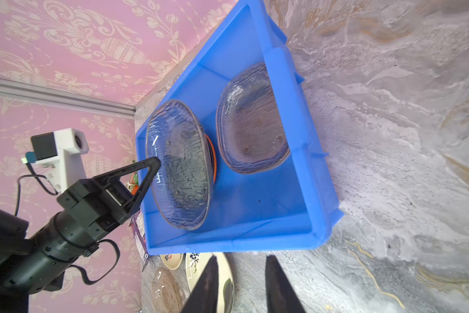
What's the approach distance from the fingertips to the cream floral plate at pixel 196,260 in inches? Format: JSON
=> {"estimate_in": 8.4}
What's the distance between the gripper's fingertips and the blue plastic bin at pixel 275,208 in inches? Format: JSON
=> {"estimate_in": 7.5}
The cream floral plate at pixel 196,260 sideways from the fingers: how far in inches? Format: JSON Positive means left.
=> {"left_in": 3.7}
